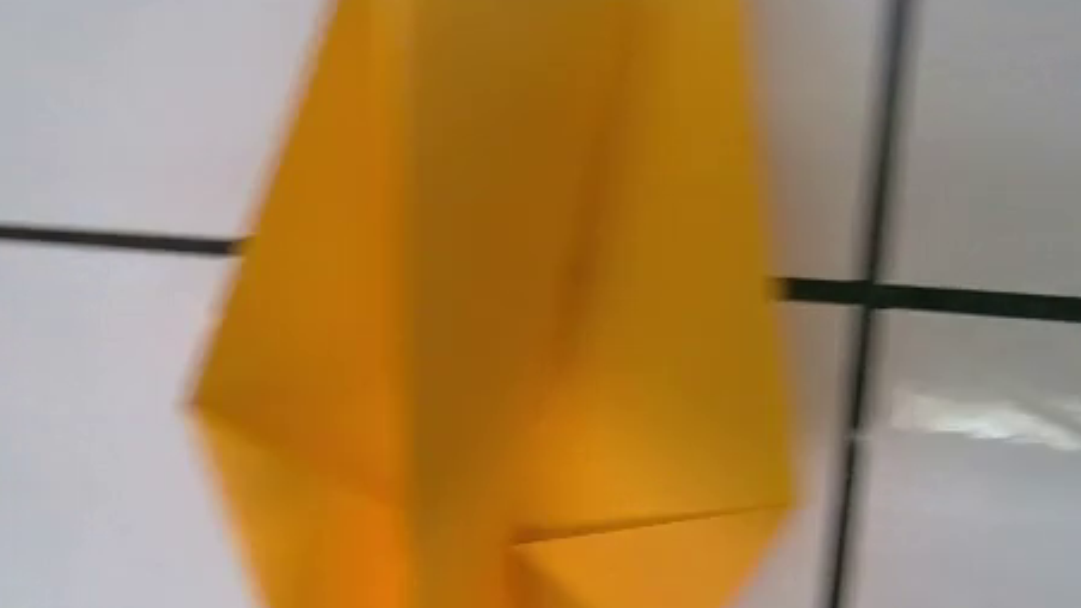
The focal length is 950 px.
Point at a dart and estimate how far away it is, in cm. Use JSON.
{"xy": [503, 381], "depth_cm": 15.3}
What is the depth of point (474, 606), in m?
0.16
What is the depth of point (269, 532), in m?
0.15
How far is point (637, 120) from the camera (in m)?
0.16
